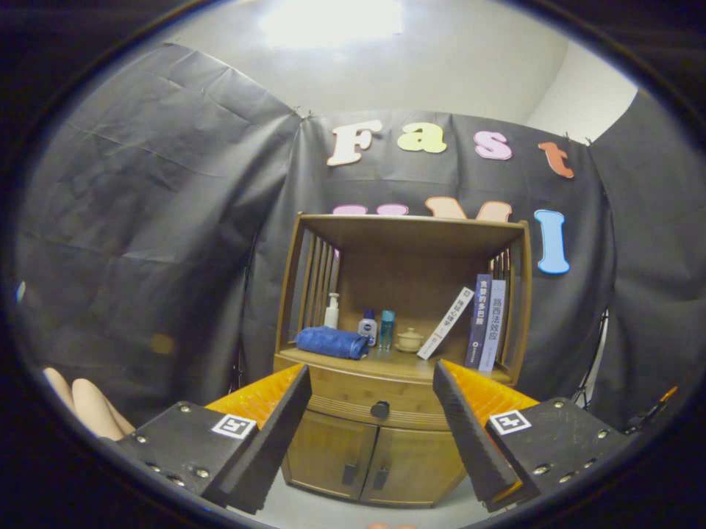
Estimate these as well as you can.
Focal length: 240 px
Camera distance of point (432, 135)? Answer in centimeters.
108.9 centimeters

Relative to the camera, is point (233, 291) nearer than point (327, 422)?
nope

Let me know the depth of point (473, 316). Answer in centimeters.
52.9 centimeters

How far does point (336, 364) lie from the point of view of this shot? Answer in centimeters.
50.4 centimeters

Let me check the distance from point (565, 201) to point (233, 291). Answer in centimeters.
158.4 centimeters

